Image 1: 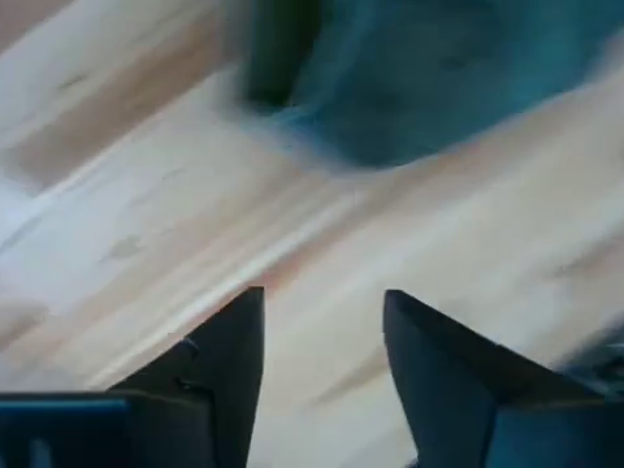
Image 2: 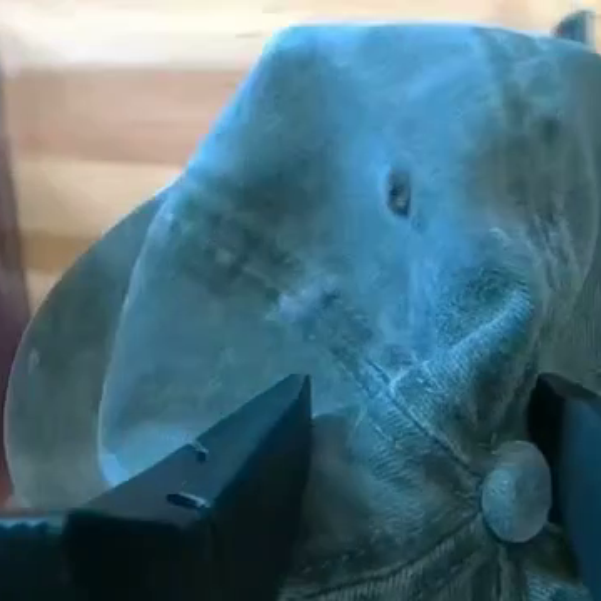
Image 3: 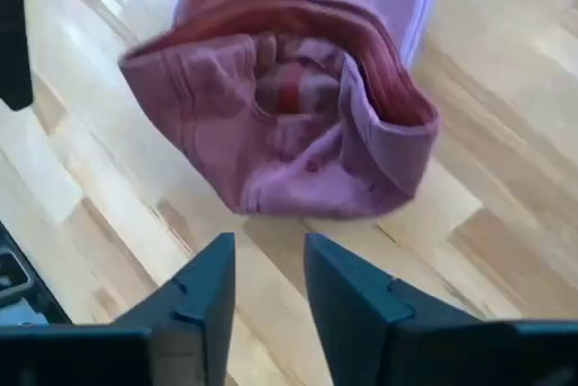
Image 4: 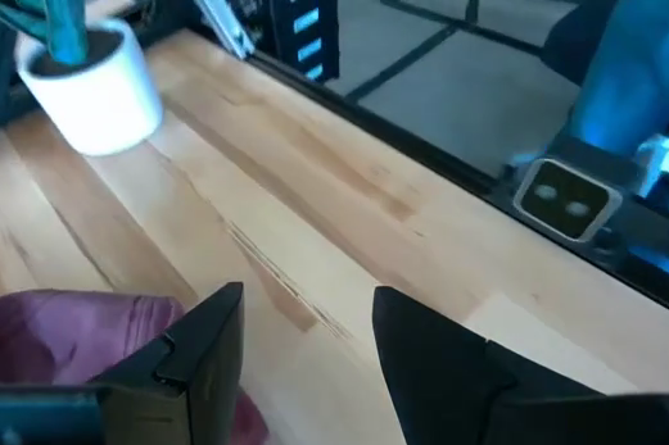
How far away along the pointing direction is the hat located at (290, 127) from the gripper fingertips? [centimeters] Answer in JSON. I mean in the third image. {"value_cm": 15.7}
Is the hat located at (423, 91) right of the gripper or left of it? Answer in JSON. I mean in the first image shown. {"value": "right"}
